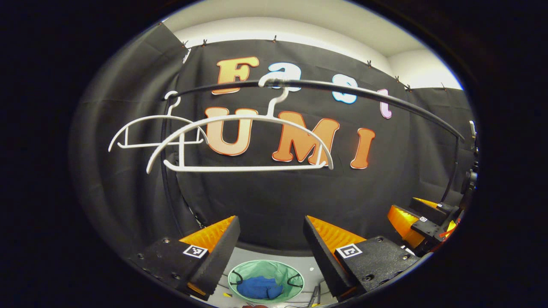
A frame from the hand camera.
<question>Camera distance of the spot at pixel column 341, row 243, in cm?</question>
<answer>7.7 centimeters</answer>
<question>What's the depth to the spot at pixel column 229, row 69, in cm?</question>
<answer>60.1 centimeters</answer>
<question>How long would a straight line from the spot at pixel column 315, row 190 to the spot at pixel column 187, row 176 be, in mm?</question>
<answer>789 millimeters</answer>
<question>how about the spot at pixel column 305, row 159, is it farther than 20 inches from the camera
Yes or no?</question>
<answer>yes</answer>
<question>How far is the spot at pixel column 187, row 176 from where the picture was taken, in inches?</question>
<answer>29.7 inches</answer>
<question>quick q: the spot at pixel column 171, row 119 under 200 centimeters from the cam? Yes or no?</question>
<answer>yes</answer>
